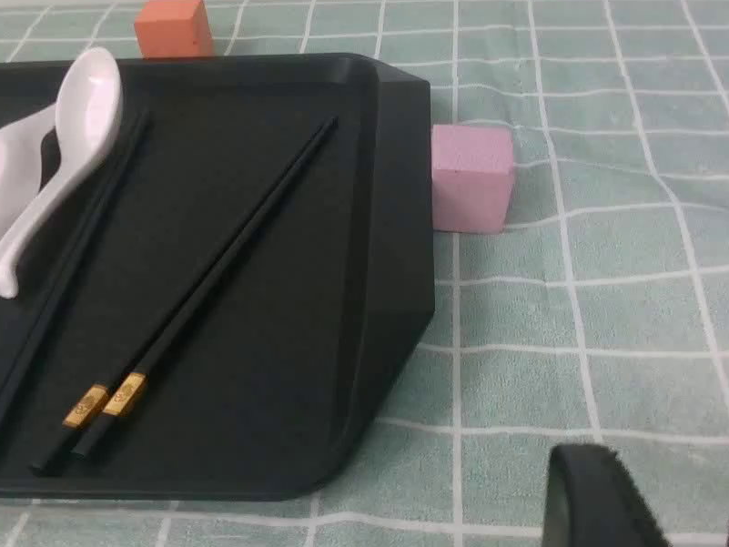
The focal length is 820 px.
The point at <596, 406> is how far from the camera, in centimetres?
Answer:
Roughly 30.3cm.
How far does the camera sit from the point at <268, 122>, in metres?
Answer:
The point at <268, 122> sits about 0.461m away.
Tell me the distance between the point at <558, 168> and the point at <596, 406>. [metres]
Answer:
0.152m or so.
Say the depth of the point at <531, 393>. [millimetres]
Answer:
I'd say 309mm.
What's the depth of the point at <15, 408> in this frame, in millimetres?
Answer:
About 309mm.
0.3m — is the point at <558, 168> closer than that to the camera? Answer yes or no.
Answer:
No.
